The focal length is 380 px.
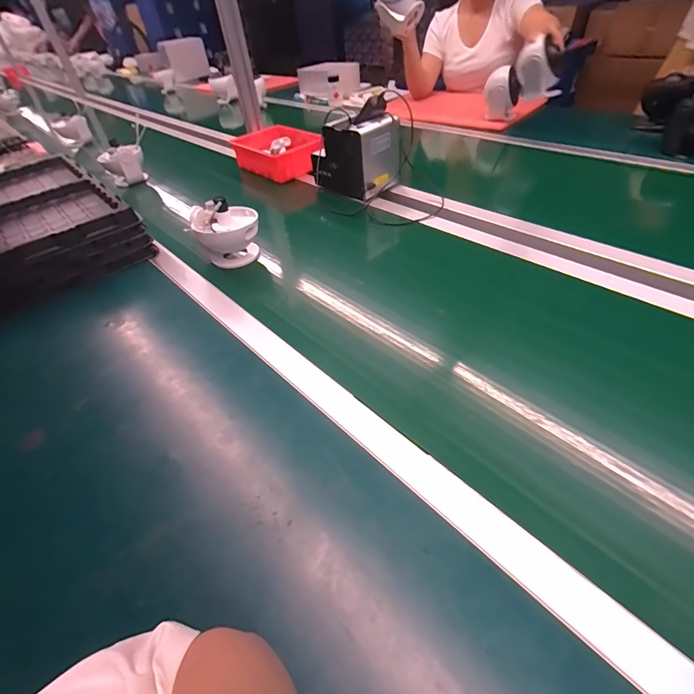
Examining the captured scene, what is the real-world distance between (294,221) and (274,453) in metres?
0.969

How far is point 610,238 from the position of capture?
1.298 meters

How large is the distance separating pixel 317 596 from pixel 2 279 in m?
0.691

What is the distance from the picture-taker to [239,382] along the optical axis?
0.503m

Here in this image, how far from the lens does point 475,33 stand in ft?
4.718

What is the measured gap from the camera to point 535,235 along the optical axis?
0.758 meters

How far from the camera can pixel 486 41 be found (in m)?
1.418

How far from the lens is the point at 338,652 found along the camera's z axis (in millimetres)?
287

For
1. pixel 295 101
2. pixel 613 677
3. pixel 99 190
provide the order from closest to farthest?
1. pixel 613 677
2. pixel 99 190
3. pixel 295 101

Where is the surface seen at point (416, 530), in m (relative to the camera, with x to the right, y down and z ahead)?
(0.063, 0.166, 0.339)

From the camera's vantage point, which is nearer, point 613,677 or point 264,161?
point 613,677

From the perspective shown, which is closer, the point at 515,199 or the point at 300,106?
the point at 515,199

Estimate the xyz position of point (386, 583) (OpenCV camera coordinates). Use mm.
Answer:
(33, 199, 316)

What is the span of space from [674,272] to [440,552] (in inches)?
25.66

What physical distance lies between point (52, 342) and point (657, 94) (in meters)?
1.513

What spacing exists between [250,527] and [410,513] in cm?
15.2

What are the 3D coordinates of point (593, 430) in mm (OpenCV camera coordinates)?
(674, 228, 1027)

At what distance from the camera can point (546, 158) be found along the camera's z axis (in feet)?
4.159

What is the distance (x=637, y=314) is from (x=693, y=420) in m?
0.262

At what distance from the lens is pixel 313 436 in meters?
0.430

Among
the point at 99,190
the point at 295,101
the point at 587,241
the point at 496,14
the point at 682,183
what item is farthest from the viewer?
the point at 295,101

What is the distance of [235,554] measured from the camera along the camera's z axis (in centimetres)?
34.4

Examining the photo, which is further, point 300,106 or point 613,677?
point 300,106
